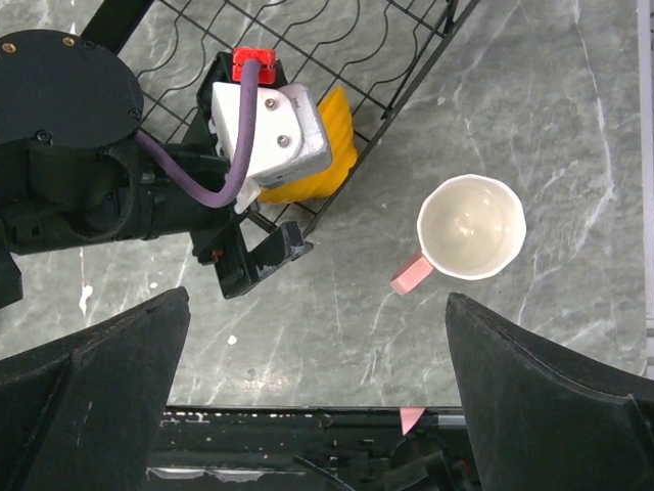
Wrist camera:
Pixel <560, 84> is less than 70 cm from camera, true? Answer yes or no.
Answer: yes
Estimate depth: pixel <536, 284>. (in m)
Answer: around 0.449 m
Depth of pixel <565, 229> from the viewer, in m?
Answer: around 0.445 m
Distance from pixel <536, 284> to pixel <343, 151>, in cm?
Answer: around 24.3 cm
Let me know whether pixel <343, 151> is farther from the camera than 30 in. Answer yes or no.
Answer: no
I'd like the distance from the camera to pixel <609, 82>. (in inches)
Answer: around 17.3 in
